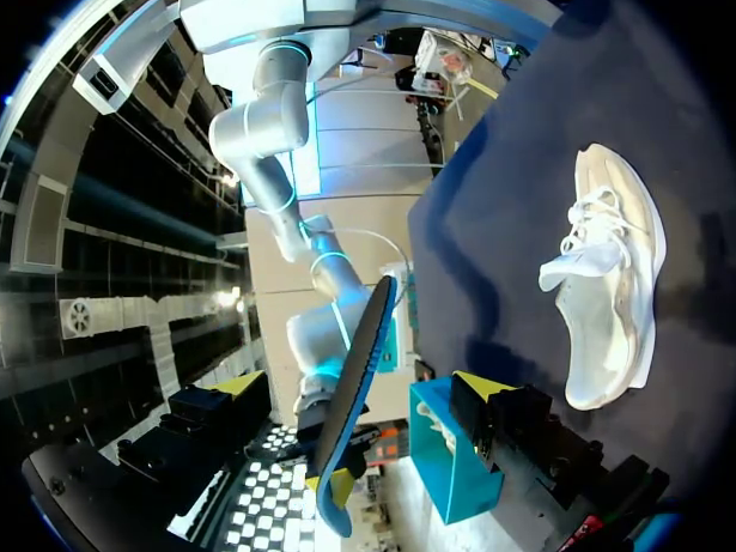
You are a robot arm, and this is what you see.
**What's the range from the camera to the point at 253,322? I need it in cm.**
653 cm

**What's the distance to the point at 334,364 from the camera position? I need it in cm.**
42 cm

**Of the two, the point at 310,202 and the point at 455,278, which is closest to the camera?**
the point at 455,278

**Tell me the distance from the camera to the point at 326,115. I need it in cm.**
217 cm

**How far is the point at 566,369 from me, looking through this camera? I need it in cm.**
28 cm

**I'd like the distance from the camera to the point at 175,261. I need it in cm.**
408 cm

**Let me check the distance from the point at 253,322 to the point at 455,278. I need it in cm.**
691 cm

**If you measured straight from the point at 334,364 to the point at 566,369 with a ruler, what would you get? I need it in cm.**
39 cm

